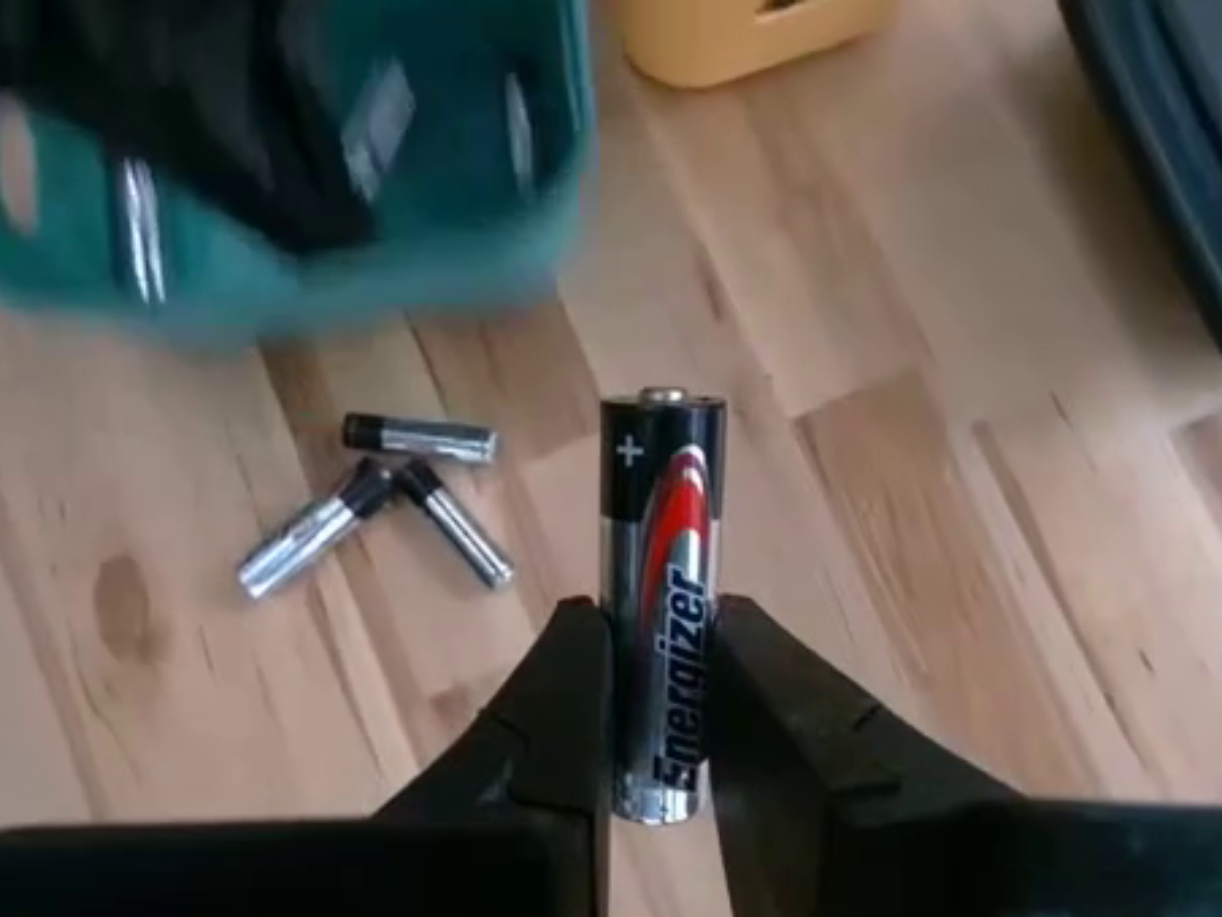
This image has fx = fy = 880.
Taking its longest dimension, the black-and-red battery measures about 1.9 inches.
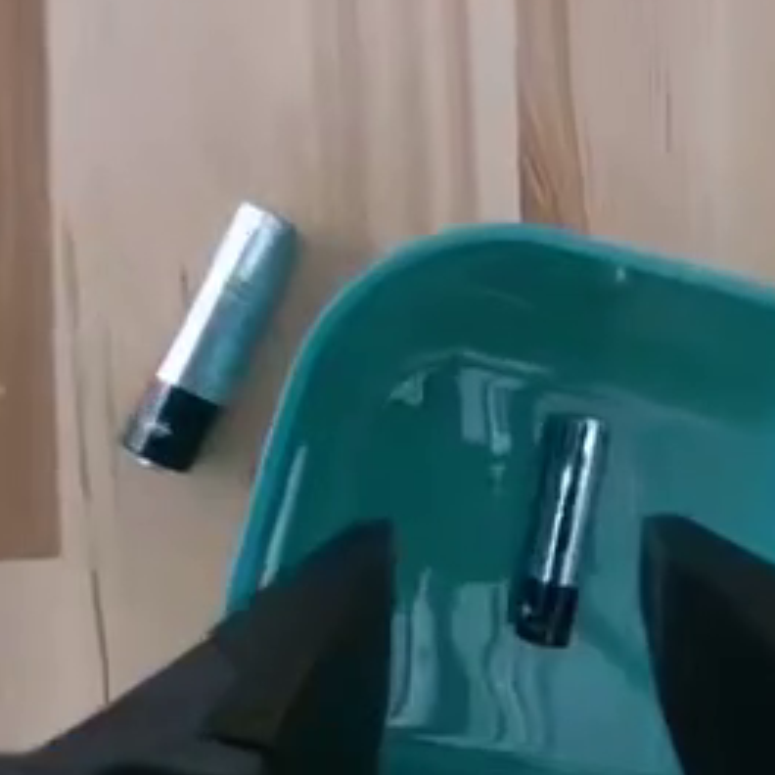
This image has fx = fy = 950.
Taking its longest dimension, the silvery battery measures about 2.0 inches.
